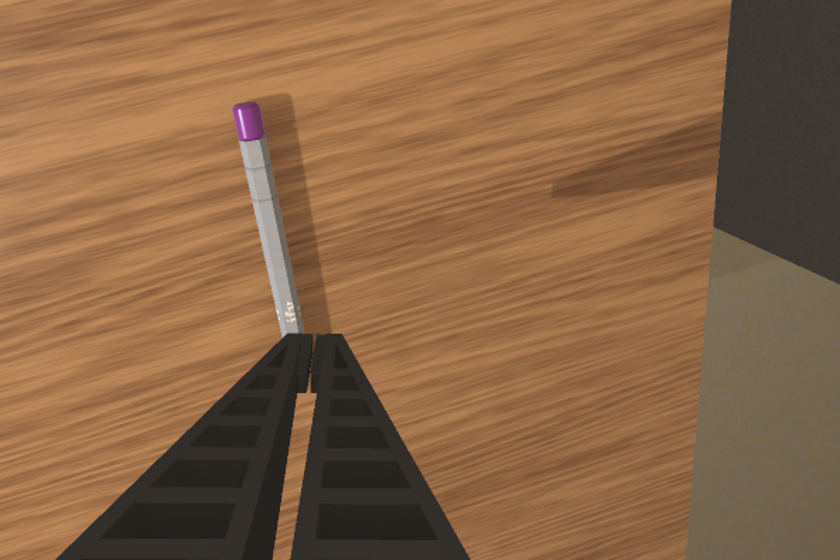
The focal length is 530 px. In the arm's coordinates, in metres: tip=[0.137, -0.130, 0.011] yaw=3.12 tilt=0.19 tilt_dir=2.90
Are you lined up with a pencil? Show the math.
Pencil: pixel (267, 214)
Spot straight below the gripper: (296, 245)
Error right in the picture ~ -0.009 m
Error up in the picture ~ 0.015 m
Picture right, in the arm's axes = (cos(yaw), sin(yaw)) = (cos(3.12), sin(3.12)) = (-1.000, 0.022)
Picture up, in the arm's axes = (-sin(yaw), cos(yaw)) = (-0.022, -1.000)
Move = error right * picture right + error up * picture up = -0.009 * (-1.000, 0.022) + 0.015 * (-0.022, -1.000) = (0.009, -0.015) m
Goal = tip + move = (0.137, -0.130) + (0.009, -0.015) = (0.146, -0.145) m
Distance to move = sqrt(0.009**2 + (-0.015)**2) = 0.017 m
Lined up (within 0.02 m)? 0.017 < 0.02, so yes
